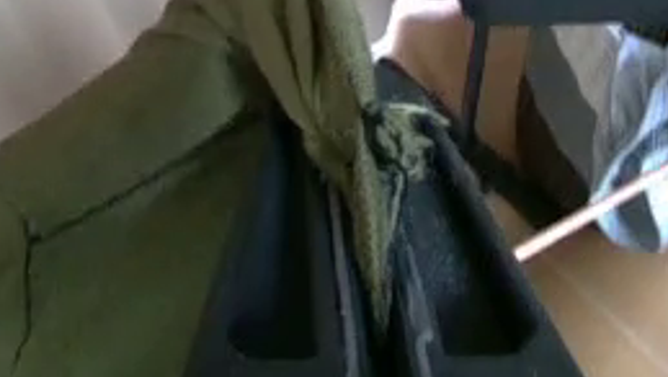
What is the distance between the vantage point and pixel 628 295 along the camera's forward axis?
119.0cm

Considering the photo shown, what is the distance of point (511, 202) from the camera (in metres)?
1.242

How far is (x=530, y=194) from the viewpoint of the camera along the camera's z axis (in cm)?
123.4

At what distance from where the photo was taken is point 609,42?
0.859 meters

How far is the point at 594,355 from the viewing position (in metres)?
1.159

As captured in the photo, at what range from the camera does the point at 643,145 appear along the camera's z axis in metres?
0.790

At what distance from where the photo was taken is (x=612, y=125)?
2.709ft
